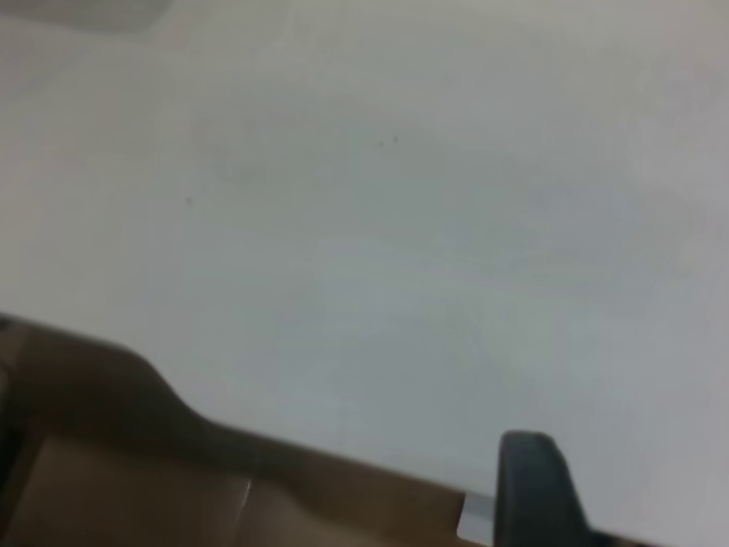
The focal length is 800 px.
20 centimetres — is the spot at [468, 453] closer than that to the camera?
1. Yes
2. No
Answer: 2
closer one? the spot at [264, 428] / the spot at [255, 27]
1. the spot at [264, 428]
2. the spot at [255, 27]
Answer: 1
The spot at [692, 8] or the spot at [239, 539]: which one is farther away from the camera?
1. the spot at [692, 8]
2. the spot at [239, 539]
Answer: 2
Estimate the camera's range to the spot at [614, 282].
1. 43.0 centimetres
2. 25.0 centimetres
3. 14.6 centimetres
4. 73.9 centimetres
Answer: 1
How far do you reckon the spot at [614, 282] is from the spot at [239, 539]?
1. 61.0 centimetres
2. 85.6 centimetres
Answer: 2
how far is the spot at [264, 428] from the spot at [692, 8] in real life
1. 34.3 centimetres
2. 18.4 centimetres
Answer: 1
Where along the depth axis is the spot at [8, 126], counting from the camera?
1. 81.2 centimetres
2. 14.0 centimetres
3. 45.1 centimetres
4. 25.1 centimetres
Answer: 3
